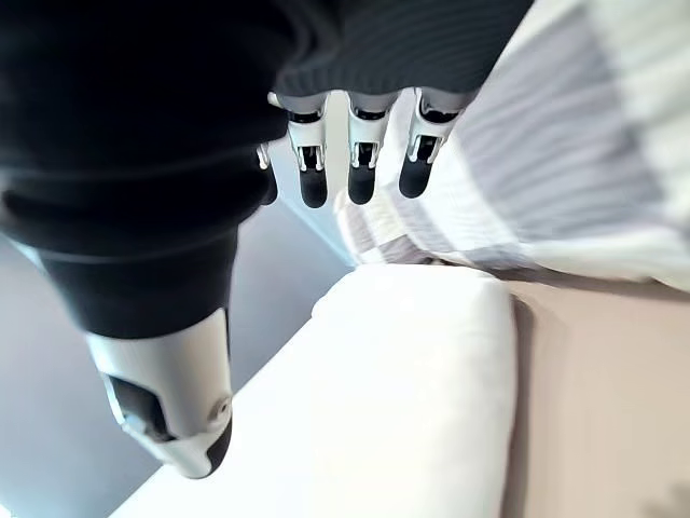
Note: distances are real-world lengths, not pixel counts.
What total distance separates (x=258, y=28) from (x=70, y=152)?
31 millimetres

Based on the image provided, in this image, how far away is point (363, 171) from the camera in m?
0.184

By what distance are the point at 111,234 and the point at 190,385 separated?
3.5 centimetres

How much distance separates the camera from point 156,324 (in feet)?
0.197

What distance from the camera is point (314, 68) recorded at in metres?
0.074

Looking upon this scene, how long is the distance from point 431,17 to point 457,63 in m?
0.017

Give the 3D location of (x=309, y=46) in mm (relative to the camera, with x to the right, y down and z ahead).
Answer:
(-3, -40, 60)

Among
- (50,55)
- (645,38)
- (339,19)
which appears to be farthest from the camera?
(645,38)

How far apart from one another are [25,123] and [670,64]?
0.733 feet

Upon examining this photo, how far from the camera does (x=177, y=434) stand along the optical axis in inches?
2.86

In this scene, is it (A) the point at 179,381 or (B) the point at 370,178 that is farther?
(B) the point at 370,178

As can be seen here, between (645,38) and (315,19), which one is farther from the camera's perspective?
(645,38)

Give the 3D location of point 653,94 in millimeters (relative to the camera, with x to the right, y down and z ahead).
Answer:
(151, -84, 156)

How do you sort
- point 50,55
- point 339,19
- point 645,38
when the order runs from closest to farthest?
point 50,55
point 339,19
point 645,38

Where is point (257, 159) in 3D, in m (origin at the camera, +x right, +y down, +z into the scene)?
(-0.013, -0.021, 0.061)

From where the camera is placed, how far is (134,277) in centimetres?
5.4

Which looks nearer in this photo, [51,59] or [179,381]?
[51,59]

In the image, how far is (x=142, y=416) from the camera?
69 mm

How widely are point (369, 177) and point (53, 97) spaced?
0.162 m

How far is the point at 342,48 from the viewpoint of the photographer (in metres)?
0.068

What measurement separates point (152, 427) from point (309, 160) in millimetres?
131

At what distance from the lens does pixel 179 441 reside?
74 mm

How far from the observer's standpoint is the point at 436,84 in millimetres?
89
